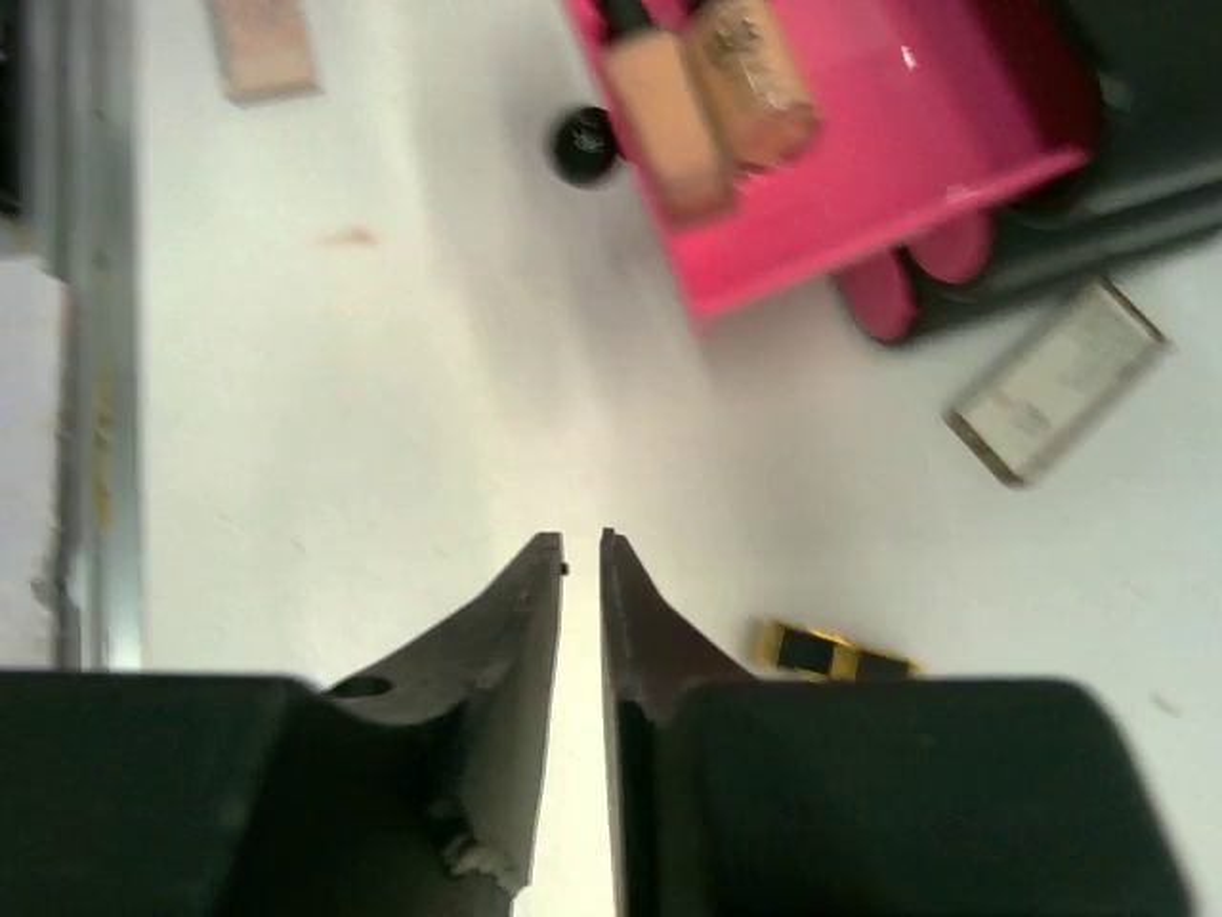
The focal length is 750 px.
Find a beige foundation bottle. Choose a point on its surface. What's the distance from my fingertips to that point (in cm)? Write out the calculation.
Where the fingertips would meet: at (579, 553), depth: about 14.9 cm
Beige foundation bottle: at (757, 94), depth: about 26.2 cm
Ahead = object depth - fingertip depth = 26.2 - 14.9 = 11.3 cm
Right of the fingertips: about 5.8 cm
Down from the fingertips: about -14.9 cm
Straight-line distance = sqrt(ahead^2 + right^2 + down^2) = sqrt(11.3^2 + 5.8^2 + (-14.9)^2) = 19.6 cm
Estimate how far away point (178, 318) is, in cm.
37.0
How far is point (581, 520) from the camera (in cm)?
36.6
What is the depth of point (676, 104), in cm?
27.2
